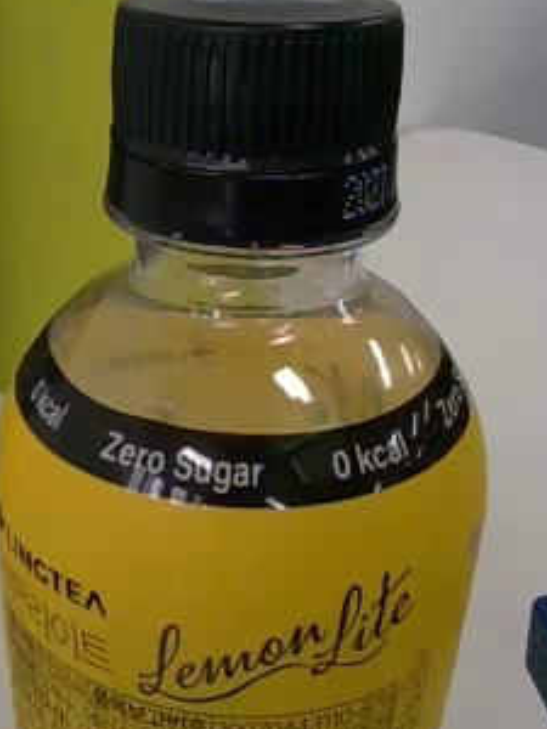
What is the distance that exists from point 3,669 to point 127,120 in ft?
0.758

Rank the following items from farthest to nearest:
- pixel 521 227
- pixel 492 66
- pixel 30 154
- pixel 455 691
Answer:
pixel 492 66, pixel 521 227, pixel 30 154, pixel 455 691

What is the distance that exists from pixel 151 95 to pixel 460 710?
0.240 meters

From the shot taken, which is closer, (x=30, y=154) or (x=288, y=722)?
(x=288, y=722)

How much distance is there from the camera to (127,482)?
0.322 ft

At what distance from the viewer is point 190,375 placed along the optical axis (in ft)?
0.328

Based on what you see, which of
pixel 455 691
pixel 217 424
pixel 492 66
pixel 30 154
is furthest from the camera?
pixel 492 66

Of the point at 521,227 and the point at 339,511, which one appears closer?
the point at 339,511

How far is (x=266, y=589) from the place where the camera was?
98 mm

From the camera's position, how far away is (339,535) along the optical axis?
9.9cm

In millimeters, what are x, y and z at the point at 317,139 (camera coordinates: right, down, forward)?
(4, -22, 92)

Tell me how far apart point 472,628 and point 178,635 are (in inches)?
9.33

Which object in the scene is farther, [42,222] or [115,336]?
[42,222]

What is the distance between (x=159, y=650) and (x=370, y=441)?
0.032 m

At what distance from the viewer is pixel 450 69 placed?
78.5cm

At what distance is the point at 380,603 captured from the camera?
0.340 feet

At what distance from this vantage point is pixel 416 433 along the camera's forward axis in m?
0.105

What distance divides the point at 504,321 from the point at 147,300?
43.5 cm

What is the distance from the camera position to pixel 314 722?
0.109 metres

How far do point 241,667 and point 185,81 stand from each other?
6.1cm

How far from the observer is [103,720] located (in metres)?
0.111

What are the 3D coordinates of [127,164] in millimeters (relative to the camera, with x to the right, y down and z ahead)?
(-15, -21, 98)

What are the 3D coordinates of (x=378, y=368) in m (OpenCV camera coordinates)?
(0.011, 0.000, 0.105)
